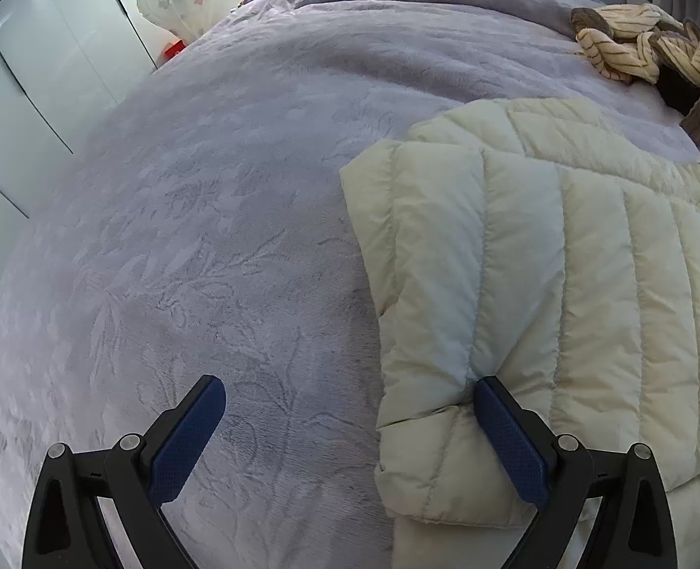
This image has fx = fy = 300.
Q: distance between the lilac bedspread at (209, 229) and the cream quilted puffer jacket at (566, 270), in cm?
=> Best guess: 19.3 cm.
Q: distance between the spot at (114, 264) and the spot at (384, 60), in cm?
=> Best guess: 31.3 cm.
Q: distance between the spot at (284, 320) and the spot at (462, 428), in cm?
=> Best guess: 8.8 cm.
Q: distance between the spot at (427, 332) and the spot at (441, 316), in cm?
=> Best guess: 0.7 cm.
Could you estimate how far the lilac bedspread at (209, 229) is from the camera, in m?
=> 0.174 m.
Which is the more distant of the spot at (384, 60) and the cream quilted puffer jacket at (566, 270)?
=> My answer is the spot at (384, 60).
